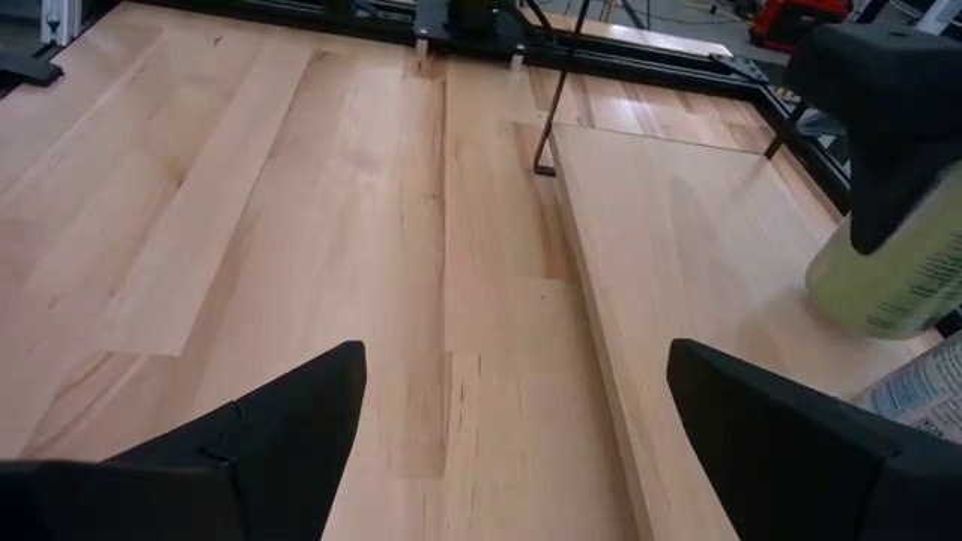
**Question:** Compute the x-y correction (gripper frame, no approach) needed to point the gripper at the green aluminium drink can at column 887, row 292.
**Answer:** 20.1 cm right, 4.1 cm down.

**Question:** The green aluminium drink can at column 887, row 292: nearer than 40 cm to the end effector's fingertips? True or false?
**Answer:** True.

